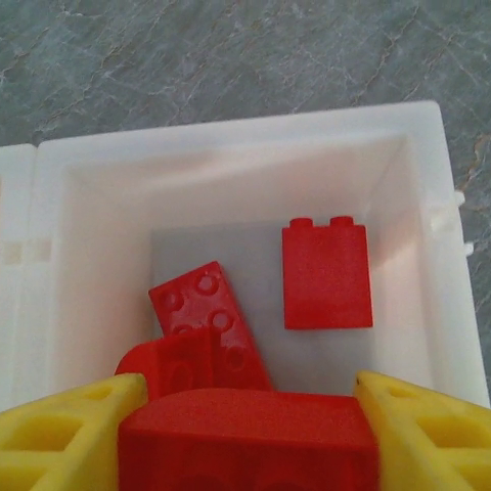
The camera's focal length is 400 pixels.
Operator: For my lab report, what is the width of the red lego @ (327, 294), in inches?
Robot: 1.2 inches
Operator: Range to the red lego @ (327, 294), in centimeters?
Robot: 14.7 centimeters
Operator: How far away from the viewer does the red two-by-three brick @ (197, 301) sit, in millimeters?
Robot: 166 millimeters
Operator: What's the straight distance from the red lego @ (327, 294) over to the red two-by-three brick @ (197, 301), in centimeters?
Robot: 5.4 centimeters
